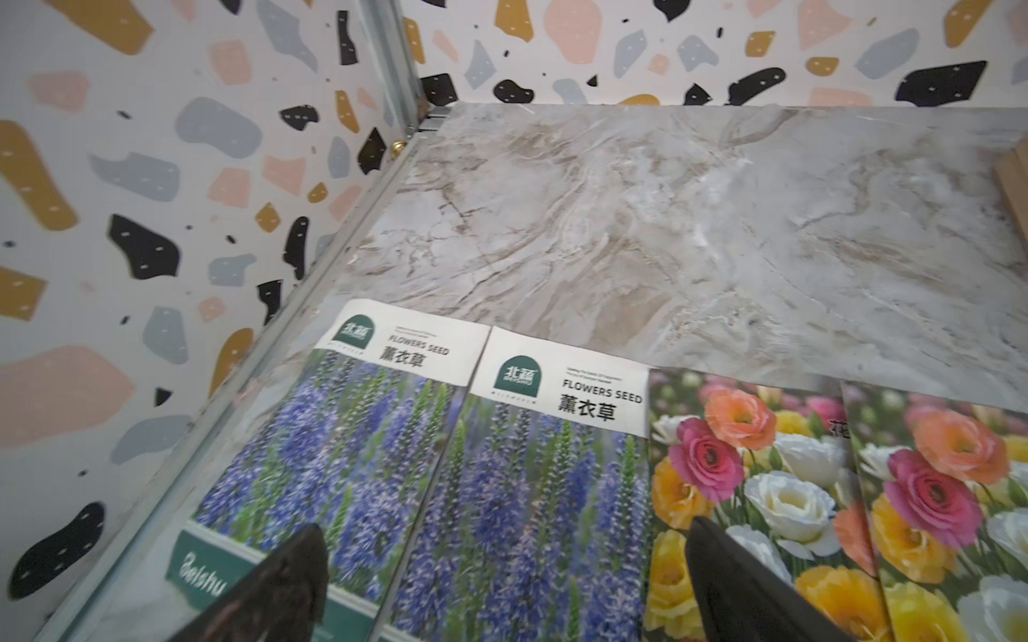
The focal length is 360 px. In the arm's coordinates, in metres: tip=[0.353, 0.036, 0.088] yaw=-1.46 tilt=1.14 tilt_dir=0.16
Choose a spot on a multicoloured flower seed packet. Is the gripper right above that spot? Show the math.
Multicoloured flower seed packet: pixel (751, 460)
Where the gripper would land: (526, 577)
Gap right in the image ≈ 0.107 m
Gap up in the image ≈ 0.042 m
Image right, in the arm's axes = (cos(yaw), sin(yaw)) = (cos(-1.46), sin(-1.46)) = (0.111, -0.994)
Image up, in the arm's axes = (-sin(yaw), cos(yaw)) = (0.994, 0.111)
Move = gap right × image right + gap up × image up = 0.107 × (0.111, -0.994) + 0.042 × (0.994, 0.111) = (0.054, -0.102) m
Goal = tip + move = (0.353, 0.036) + (0.054, -0.102) = (0.407, -0.066) m
Length of the move = √(0.054² + (-0.102)²) = 0.115 m
Lined up (within 0.02 m)? 0.115 ≥ 0.02, so no
